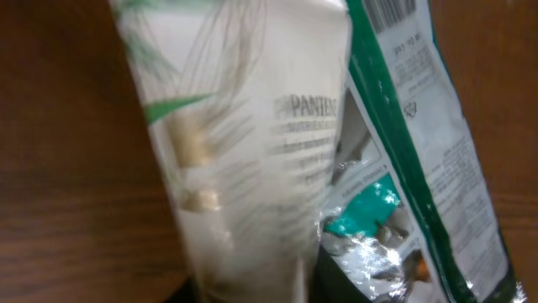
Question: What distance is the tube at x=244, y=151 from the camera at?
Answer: It's 10 cm away.

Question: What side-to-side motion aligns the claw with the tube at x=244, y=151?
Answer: About 1 cm left, I think.

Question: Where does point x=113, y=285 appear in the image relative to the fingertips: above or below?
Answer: In the image, point x=113, y=285 is below the fingertips.

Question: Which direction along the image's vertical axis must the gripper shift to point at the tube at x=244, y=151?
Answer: Nudge it up.

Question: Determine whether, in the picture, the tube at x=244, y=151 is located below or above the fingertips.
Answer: The tube at x=244, y=151 appears above the fingertips in the picture.

